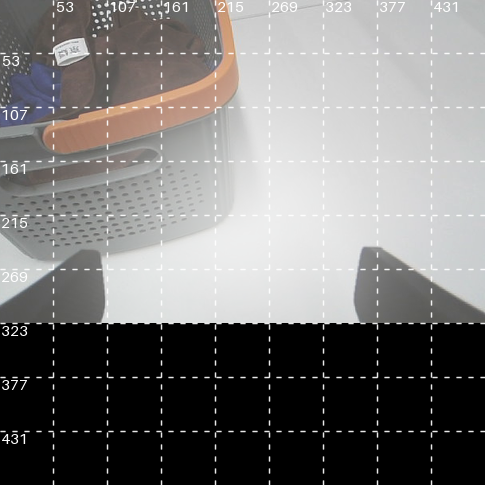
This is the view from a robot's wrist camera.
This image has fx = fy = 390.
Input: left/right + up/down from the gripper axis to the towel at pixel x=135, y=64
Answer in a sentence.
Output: Lining up the fingers on the towel at pixel x=135, y=64 means moving them 98 mm left and 30 mm up.
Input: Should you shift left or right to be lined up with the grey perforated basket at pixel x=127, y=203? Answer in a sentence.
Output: In this image, the grey perforated basket at pixel x=127, y=203 sits on the gripper's left.
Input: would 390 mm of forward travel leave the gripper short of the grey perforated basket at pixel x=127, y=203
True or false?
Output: false
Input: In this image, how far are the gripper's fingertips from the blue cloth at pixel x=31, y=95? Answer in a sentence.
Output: The gap between the jaw tips and the blue cloth at pixel x=31, y=95 is about 421 mm.
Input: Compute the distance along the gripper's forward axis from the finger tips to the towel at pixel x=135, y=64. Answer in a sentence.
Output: Looking down the gripper's axis, the fingertips are behind the towel at pixel x=135, y=64 by 353 mm.
